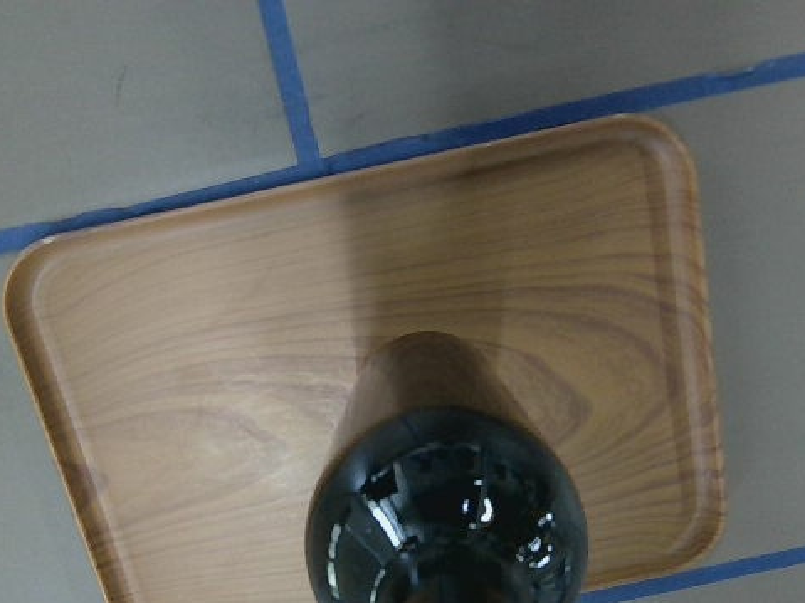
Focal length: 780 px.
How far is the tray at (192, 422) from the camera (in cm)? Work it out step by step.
Real size ≈ 31.6 cm
Edges: (59, 468), (710, 330)
Size in pixels = √((710 − 59)² + (468 − 330)²) = 665 px
Depth = focal length × real size ÷ size in pixels = 780 × 31.6 ÷ 665 = 37.1 cm
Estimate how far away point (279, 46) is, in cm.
32.6
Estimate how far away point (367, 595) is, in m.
0.183
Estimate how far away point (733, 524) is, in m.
0.402
